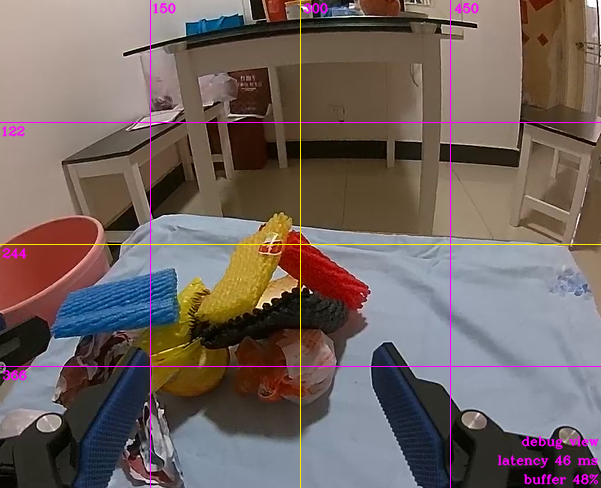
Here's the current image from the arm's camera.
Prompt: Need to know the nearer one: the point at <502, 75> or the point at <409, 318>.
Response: point at <409, 318>

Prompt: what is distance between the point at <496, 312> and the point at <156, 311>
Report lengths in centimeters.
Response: 27.0

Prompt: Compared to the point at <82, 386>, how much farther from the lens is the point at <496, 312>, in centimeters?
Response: 8.0

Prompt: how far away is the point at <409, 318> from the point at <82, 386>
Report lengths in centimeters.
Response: 25.8

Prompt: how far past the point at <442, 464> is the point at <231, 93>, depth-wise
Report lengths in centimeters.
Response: 158.7

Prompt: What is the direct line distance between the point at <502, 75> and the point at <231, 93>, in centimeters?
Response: 150.8

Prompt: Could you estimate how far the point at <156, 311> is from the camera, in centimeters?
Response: 20.5

